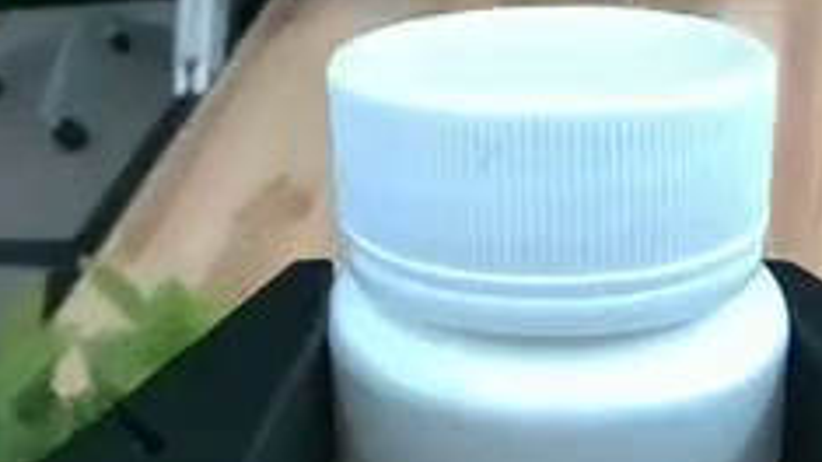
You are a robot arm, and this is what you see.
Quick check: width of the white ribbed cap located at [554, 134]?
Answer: 3.1 centimeters
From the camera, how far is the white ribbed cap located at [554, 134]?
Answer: 7.4 centimeters
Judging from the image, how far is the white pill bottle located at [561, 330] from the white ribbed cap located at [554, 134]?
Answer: 1.4 centimeters
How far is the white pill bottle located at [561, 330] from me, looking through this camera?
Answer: 7.7 centimeters
